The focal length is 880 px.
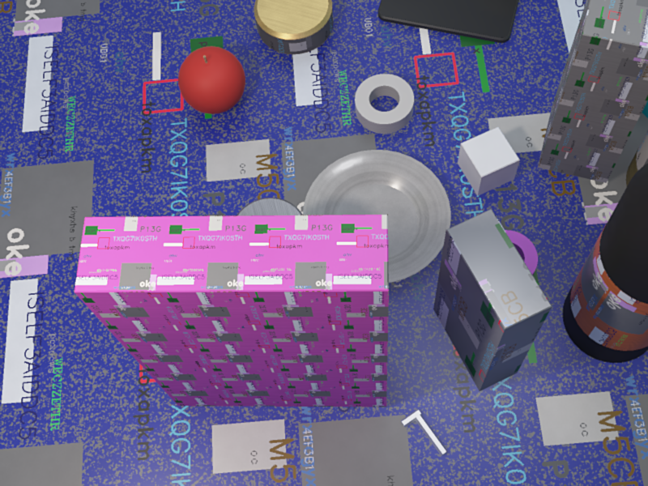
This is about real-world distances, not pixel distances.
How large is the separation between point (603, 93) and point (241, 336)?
0.38 metres

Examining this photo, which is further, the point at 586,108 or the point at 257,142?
the point at 257,142

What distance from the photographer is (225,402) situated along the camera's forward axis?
80.3cm

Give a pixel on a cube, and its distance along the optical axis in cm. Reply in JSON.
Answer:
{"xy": [488, 161], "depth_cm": 85.3}

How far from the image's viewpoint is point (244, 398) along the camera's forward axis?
0.79 meters

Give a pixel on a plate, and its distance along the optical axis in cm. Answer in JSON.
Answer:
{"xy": [391, 195], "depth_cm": 88.7}

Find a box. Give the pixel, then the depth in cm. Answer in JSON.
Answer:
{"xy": [488, 300], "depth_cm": 64.8}

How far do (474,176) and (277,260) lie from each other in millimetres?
379

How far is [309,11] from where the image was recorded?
94.6cm

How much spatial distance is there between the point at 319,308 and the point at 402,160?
1.181ft

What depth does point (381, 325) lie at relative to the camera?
589 millimetres

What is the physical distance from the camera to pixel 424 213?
87.2 cm

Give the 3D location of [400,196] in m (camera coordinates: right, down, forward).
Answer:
(0.077, -0.047, 0.886)

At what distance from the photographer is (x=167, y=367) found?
0.69m

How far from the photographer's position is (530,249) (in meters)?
0.84

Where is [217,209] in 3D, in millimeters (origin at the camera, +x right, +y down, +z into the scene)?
(-108, -34, 897)

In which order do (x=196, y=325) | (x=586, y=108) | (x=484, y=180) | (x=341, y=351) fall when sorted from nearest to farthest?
1. (x=196, y=325)
2. (x=341, y=351)
3. (x=586, y=108)
4. (x=484, y=180)

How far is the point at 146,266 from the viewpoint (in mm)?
545

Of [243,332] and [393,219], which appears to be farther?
[393,219]

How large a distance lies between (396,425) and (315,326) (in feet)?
0.79
